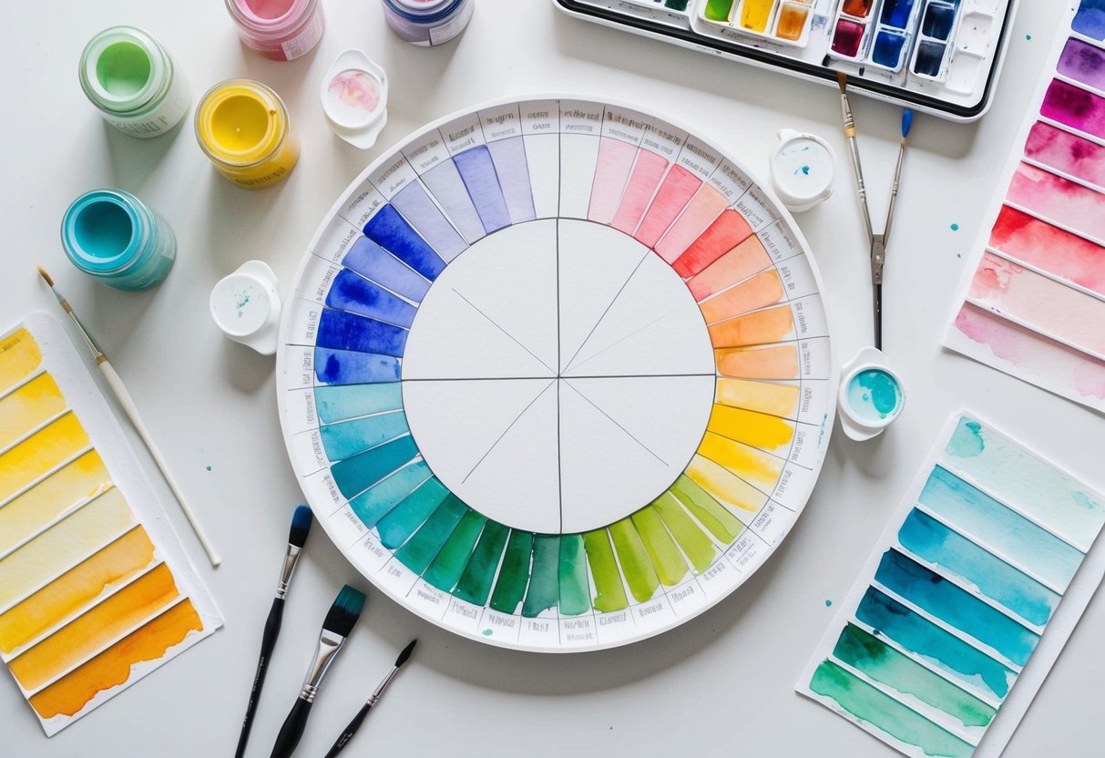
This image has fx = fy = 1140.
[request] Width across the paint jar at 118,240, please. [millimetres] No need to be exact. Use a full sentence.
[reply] For the paint jar at 118,240, the width is 62 mm.
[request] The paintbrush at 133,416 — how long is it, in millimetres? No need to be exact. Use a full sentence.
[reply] The longest side of the paintbrush at 133,416 is approximately 183 mm.
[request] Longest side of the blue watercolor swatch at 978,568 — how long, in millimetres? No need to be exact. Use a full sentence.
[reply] Tip to tip, the blue watercolor swatch at 978,568 measures about 92 mm.
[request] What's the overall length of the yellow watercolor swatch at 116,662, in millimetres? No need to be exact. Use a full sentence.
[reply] End to end, the yellow watercolor swatch at 116,662 spans about 100 mm.
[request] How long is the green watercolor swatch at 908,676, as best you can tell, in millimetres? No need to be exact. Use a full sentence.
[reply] In real life, the green watercolor swatch at 908,676 is about 91 mm long.
